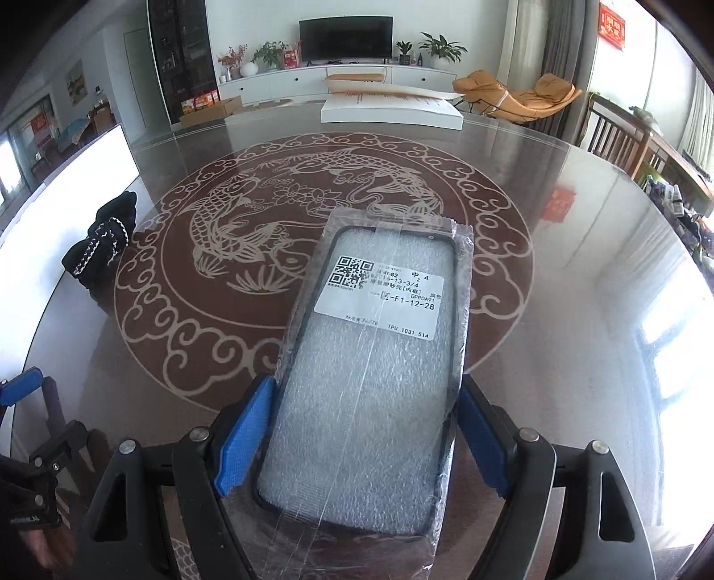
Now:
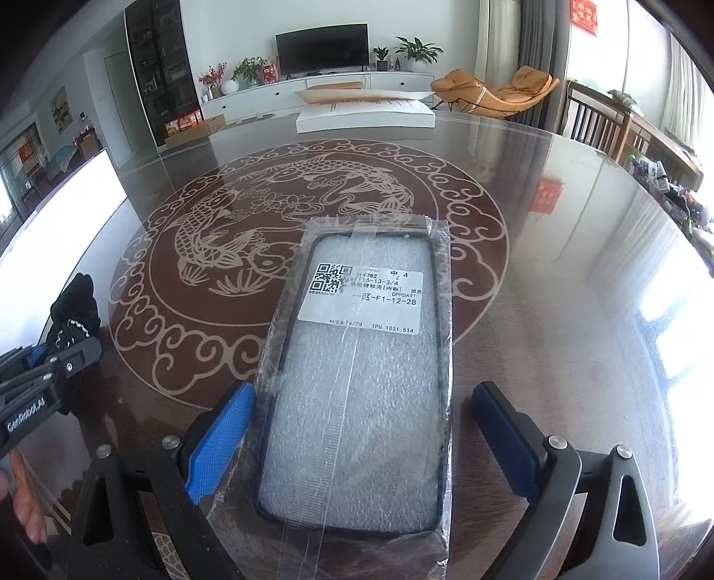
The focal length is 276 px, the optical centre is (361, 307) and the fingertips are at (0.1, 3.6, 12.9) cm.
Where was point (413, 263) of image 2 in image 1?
[435, 267]
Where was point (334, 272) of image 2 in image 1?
[355, 267]
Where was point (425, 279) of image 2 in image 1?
[445, 284]
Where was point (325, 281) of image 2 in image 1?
[344, 275]
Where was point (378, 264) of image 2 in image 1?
[400, 263]
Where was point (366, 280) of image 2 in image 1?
[387, 279]
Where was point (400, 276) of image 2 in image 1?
[421, 279]
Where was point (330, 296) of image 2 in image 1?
[348, 291]
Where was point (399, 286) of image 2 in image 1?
[419, 288]
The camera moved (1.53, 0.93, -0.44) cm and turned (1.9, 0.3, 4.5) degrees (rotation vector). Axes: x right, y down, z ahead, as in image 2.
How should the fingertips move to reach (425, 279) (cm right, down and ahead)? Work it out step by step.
In image 1: (445, 284)
Lens distortion: too large to triangulate
Depth by eye ≈ 14.2 cm
Right of the camera = (x − centre x) × depth ÷ focal length = (425 − 361) × 14.2 ÷ 276 = 3.3 cm
Down from the camera = (y − centre y) × depth ÷ focal length = (279 − 307) × 14.2 ÷ 276 = -1.4 cm
Offset = (right, down, depth) − fingertips = (3.3, -1.4, 14.2) − (0.1, 3.6, 12.9) = (3.2, -5.0, 1.3) cm
Between the fingers? no
